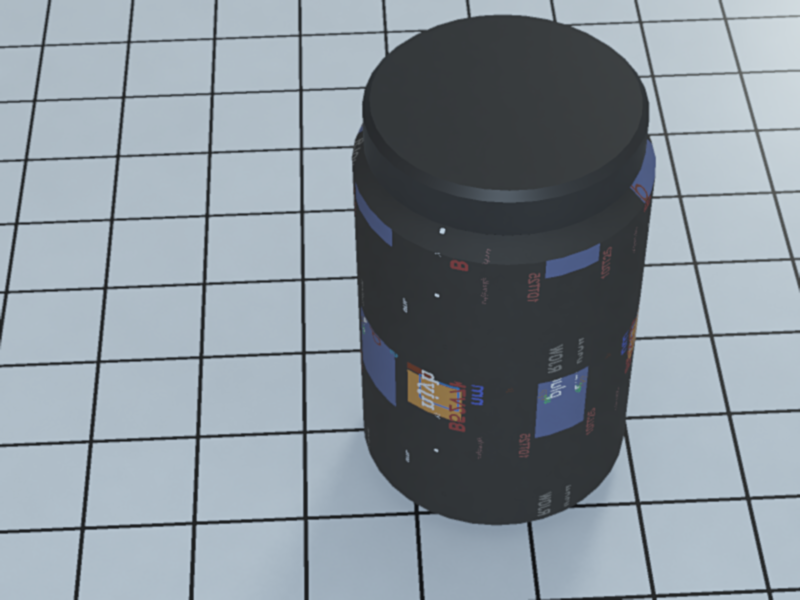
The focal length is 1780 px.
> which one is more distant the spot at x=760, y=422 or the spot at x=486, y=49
the spot at x=760, y=422
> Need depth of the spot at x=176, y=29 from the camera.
27.1 inches
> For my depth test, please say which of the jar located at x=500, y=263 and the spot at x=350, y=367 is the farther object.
the spot at x=350, y=367
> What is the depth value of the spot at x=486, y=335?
18.0 inches
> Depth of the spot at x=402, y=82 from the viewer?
17.9 inches
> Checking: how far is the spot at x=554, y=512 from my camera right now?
20.4 inches
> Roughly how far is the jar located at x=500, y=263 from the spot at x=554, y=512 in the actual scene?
4.2 inches
